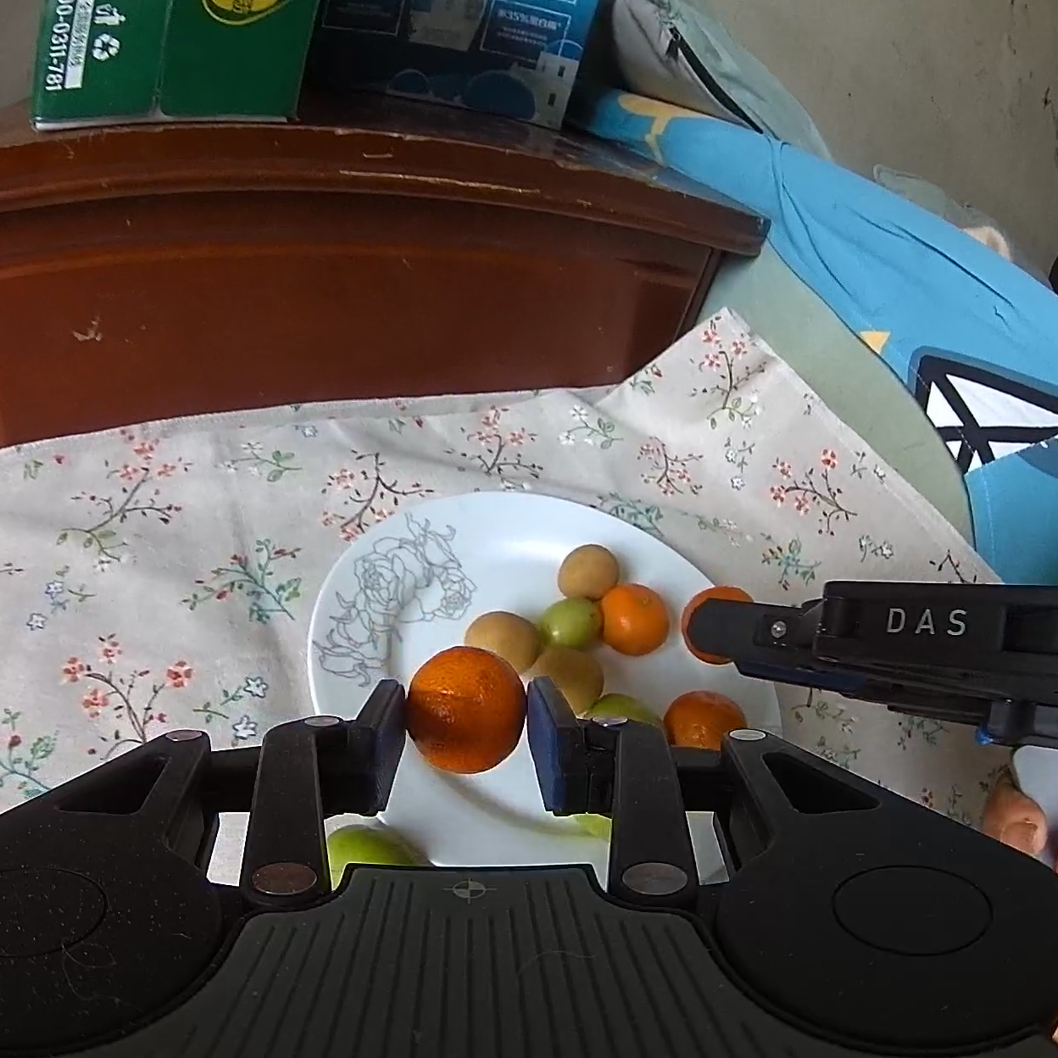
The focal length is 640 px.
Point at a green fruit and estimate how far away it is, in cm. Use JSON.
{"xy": [368, 845], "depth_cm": 17.2}
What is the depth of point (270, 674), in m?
0.232
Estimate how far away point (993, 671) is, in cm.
10.0
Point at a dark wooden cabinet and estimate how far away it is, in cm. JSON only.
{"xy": [318, 278], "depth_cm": 28.5}
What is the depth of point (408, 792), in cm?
20.0
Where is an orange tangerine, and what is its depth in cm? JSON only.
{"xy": [464, 709], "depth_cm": 14.0}
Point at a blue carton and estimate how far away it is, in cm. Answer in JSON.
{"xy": [460, 23], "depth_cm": 38.2}
